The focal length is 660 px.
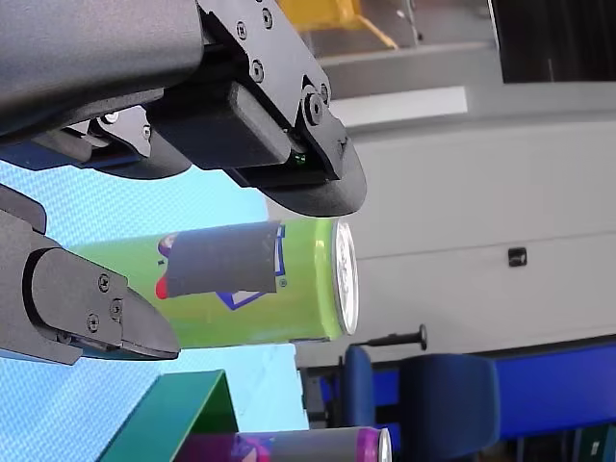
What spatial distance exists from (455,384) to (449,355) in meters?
0.12

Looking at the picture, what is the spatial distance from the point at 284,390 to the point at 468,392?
73.83 inches

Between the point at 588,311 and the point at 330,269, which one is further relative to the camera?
the point at 588,311

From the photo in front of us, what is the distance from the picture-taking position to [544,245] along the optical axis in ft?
8.37

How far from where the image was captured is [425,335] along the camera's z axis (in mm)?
2355

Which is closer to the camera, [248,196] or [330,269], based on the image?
[330,269]

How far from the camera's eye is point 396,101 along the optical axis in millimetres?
2643

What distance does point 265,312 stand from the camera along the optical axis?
0.27 m

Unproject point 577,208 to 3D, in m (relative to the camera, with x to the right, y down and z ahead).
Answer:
(1.354, -0.240, 2.486)

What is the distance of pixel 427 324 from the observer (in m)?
2.73

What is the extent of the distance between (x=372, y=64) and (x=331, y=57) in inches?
6.87

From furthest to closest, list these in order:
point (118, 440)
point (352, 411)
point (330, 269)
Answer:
point (352, 411) > point (118, 440) > point (330, 269)

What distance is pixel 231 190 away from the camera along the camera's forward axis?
606 mm

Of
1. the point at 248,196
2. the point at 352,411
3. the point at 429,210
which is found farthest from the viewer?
the point at 429,210

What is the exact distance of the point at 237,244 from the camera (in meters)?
0.28

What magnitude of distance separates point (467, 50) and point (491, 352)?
132.8cm

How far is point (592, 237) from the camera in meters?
2.50

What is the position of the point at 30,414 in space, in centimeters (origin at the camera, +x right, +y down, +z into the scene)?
(-10.7, 6.9, 27.4)

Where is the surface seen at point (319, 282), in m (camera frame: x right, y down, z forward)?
(0.023, 0.007, 0.265)

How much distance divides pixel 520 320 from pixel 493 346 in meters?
0.17

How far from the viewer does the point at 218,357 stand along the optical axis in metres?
0.52

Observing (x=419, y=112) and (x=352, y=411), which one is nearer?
(x=352, y=411)
